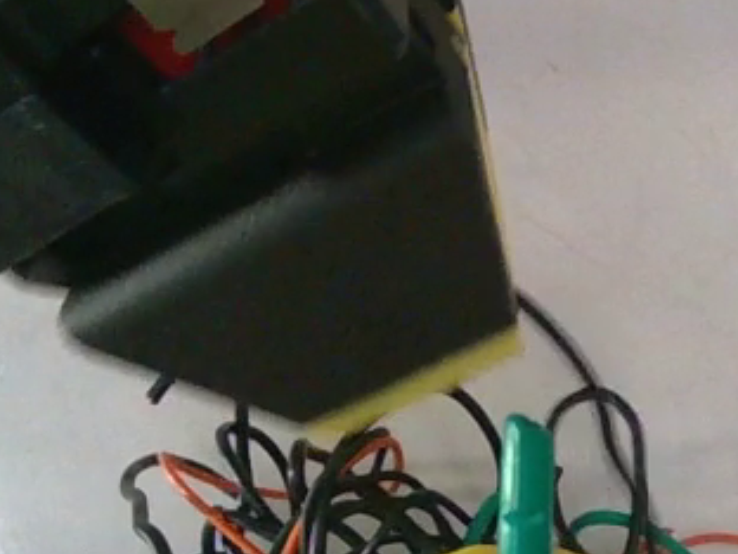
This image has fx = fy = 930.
Operator: Where along the depth axis is the spot at column 147, row 150, counting from the camera? Reply in plain English.
Robot: Its depth is about 8.8 cm.
Operator: Where along the depth axis is the spot at column 476, row 498, counting from the camera? Reply in plain English.
Robot: Its depth is about 21.6 cm.
Operator: Where along the depth axis is the spot at column 277, row 266, counting from the camera? Reply in plain English.
Robot: Its depth is about 10.7 cm.
Operator: Where along the depth axis is the spot at column 613, row 3, counting from the camera? Reply in plain English.
Robot: Its depth is about 25.4 cm.
Operator: Where along the depth axis is the spot at column 736, row 505, counting from the camera? Reply in plain English.
Robot: Its depth is about 20.6 cm.
